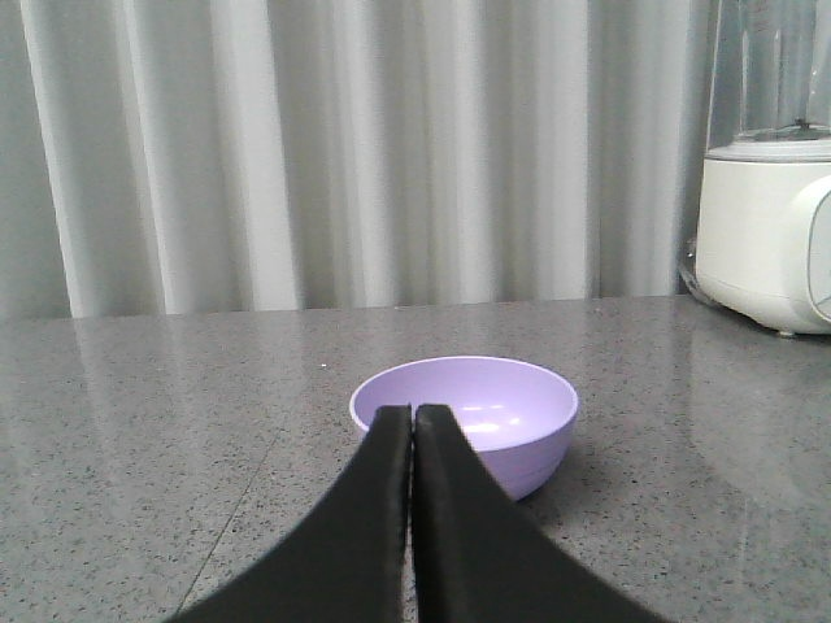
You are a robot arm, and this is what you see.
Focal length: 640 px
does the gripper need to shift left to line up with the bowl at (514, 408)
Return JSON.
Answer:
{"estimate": false}
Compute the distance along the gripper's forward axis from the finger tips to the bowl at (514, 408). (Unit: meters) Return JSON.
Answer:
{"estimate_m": 0.260}
